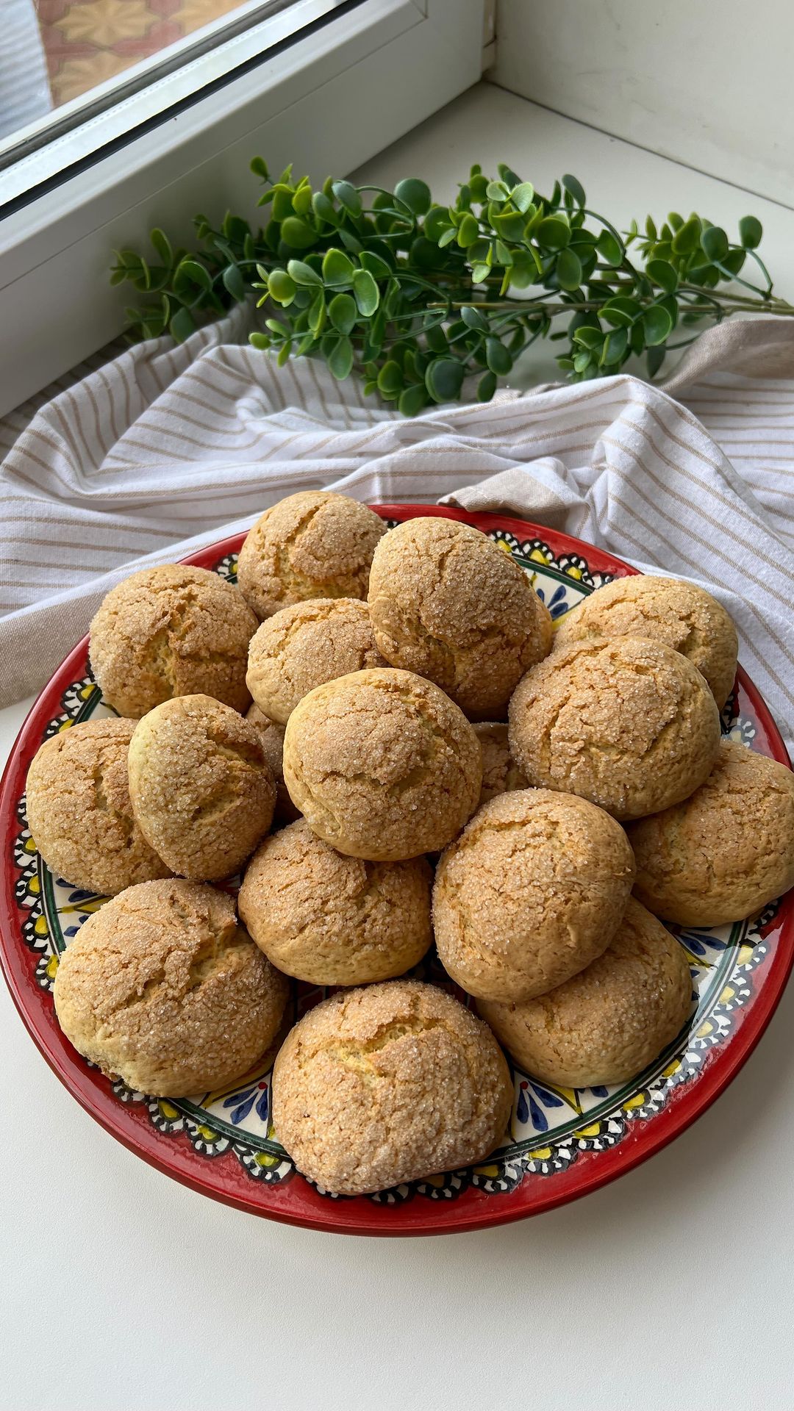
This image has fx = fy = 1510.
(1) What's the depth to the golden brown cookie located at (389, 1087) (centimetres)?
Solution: 46.8 cm
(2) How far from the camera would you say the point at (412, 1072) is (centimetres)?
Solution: 47.0 cm
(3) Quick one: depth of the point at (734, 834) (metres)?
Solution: 0.502 m
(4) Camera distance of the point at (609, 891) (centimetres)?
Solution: 47.3 cm
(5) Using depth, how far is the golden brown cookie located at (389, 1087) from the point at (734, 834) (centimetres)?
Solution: 14.2 cm
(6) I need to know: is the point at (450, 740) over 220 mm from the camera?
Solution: yes
